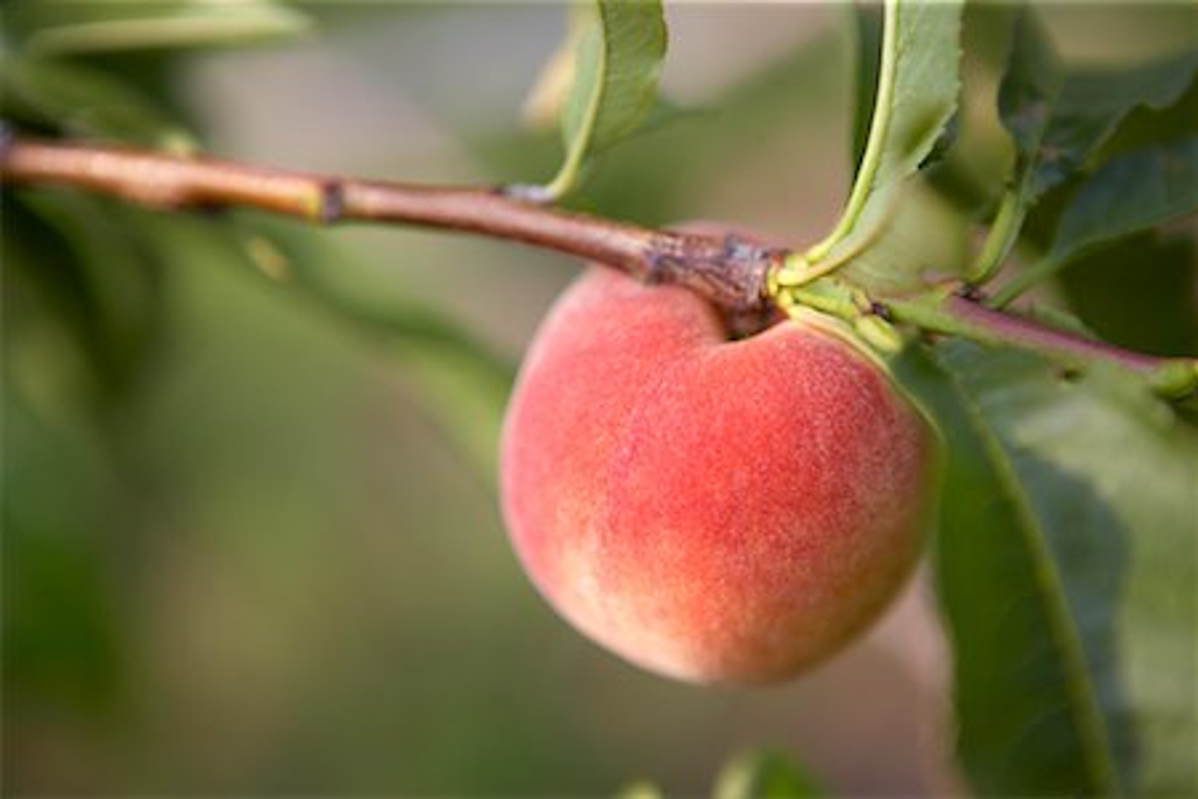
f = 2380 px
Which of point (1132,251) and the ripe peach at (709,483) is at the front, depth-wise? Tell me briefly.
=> The ripe peach at (709,483), by the look of it.
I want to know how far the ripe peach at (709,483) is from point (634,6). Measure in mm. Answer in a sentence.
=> I get 77mm.
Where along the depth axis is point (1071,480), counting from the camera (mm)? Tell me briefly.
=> Close to 331mm.
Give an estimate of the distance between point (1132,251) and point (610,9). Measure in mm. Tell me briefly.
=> About 108mm, straight-line.
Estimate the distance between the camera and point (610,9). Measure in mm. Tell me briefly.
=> About 375mm.
